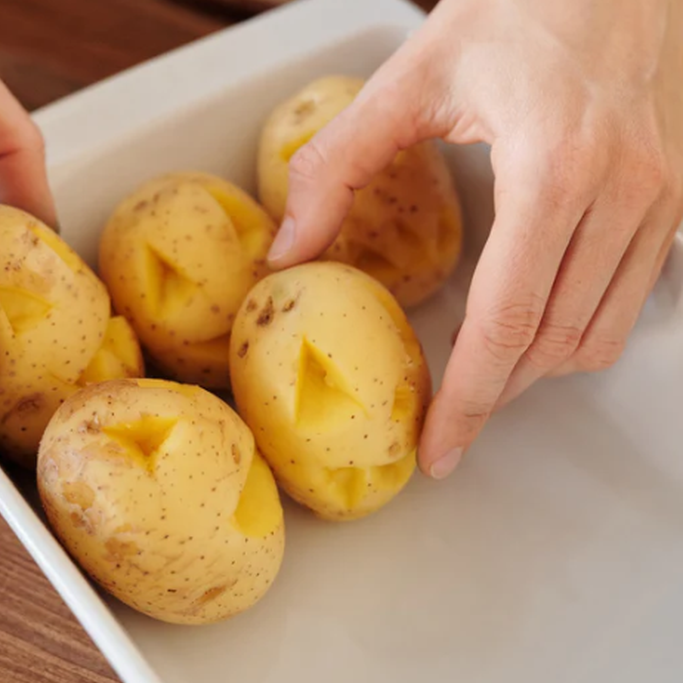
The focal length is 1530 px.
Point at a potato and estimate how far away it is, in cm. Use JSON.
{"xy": [42, 328], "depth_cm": 38.3}
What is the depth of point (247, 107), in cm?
46.4
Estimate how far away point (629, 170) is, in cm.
37.8
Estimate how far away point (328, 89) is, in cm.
44.5
